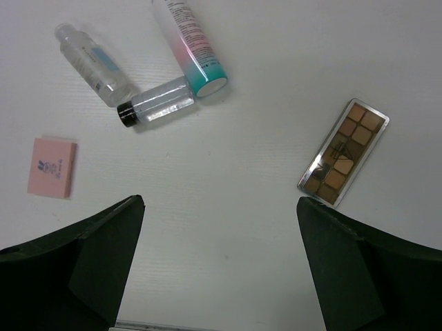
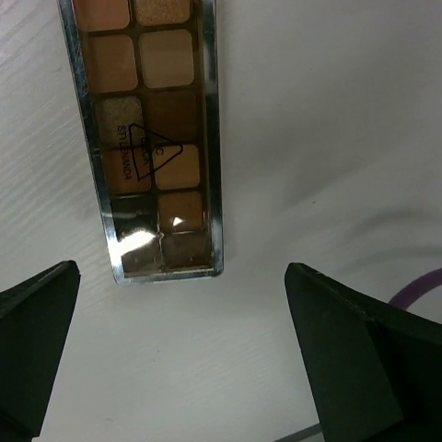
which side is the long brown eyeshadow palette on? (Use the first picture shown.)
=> Right
